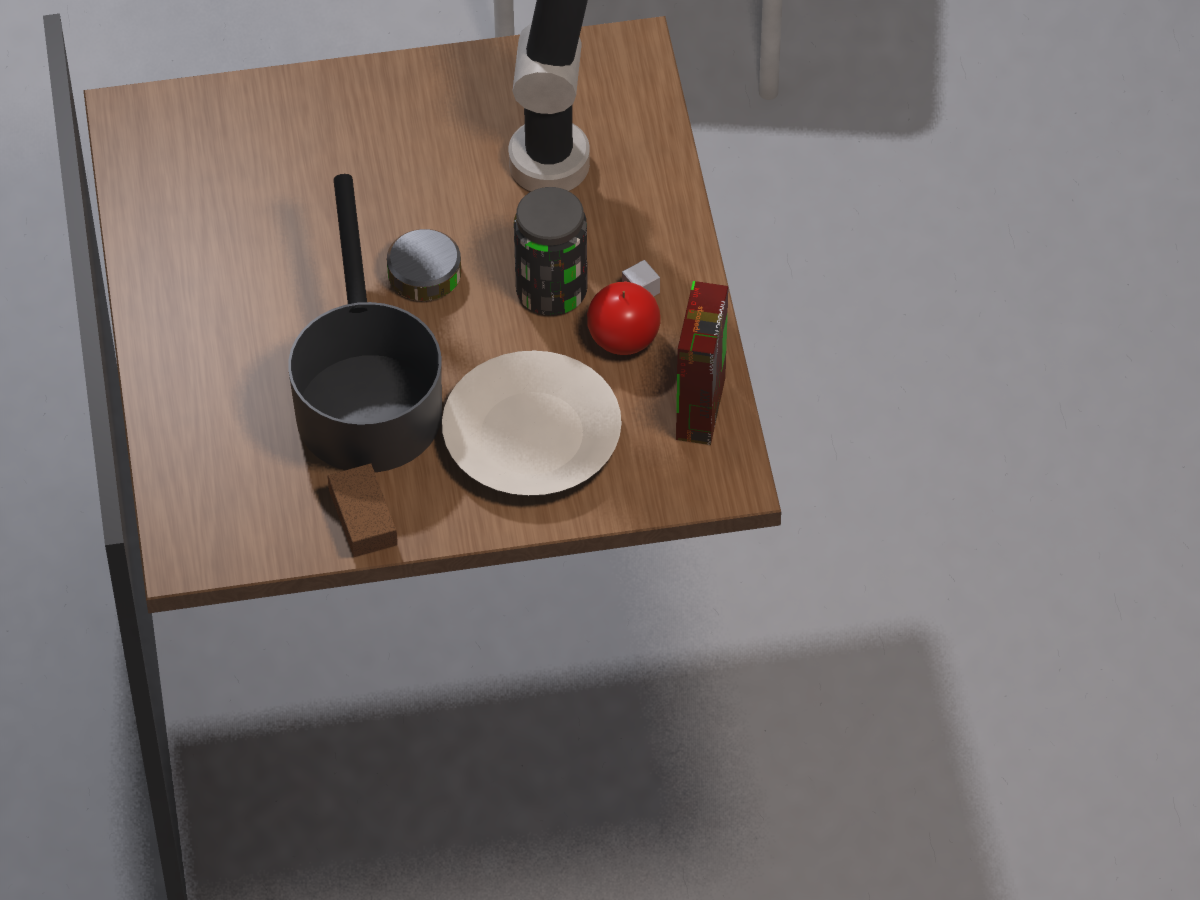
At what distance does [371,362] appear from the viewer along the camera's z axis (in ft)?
15.586

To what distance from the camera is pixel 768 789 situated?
210.72 inches

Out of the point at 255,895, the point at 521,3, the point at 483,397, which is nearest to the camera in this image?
the point at 483,397

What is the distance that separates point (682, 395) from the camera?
461.9 cm

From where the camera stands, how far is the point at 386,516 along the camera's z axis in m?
4.594

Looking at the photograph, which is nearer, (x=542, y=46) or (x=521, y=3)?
(x=542, y=46)

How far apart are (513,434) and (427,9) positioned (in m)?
1.585

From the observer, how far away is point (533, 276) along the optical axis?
4737mm

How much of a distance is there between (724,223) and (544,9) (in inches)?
49.61

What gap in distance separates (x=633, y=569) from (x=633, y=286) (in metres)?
0.894

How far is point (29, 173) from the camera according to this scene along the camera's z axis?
19.546 ft

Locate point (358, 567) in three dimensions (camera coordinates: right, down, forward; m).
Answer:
(-0.265, 0.129, 4.590)

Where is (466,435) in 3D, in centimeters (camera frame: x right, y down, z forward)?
(-14.9, -1.6, 468.1)

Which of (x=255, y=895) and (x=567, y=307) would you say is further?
(x=255, y=895)

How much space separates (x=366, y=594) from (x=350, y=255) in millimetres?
917

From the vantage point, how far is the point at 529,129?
190.80 inches

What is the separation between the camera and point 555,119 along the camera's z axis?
4817mm
